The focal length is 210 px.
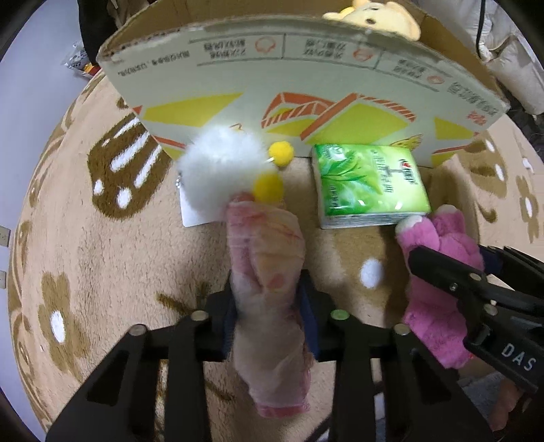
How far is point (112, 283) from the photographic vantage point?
0.13 m

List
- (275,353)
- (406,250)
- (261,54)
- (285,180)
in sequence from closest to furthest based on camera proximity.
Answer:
(261,54)
(275,353)
(406,250)
(285,180)

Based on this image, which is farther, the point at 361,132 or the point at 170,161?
the point at 170,161

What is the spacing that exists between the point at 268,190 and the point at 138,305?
12.9cm

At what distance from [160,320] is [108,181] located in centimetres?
13.1

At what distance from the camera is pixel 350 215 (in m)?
0.11

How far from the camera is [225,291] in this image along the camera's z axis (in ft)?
0.32

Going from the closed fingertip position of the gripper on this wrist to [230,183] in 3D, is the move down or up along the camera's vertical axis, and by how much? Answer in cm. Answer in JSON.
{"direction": "up", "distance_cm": 5.5}

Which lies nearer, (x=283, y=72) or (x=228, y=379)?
(x=283, y=72)

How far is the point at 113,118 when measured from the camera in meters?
0.17

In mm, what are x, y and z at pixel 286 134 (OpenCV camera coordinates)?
(11, -53, 119)

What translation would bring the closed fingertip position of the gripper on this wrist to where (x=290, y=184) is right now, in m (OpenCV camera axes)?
(0.016, -0.062, 0.019)

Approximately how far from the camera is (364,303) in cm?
13.0

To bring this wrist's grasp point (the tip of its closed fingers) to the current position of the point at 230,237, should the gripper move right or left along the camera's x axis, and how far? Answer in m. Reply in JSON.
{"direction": "left", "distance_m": 0.019}

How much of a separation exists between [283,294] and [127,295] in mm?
124

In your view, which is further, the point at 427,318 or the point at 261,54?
the point at 427,318

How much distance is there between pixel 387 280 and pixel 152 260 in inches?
6.90

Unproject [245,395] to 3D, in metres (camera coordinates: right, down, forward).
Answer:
(-0.017, 0.123, 0.111)

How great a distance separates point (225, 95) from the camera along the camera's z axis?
0.08 meters

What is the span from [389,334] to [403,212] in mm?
79

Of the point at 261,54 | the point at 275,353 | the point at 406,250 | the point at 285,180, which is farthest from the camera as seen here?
the point at 285,180

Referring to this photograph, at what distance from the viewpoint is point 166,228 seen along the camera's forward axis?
0.14 meters

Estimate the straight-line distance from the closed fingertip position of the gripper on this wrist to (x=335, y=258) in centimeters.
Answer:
4.8

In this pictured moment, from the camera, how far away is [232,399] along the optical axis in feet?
0.36

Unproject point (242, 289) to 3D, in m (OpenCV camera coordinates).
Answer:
(-0.012, 0.032, 0.096)

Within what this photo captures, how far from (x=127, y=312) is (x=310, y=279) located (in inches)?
5.54

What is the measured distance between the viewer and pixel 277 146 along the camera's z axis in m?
0.12
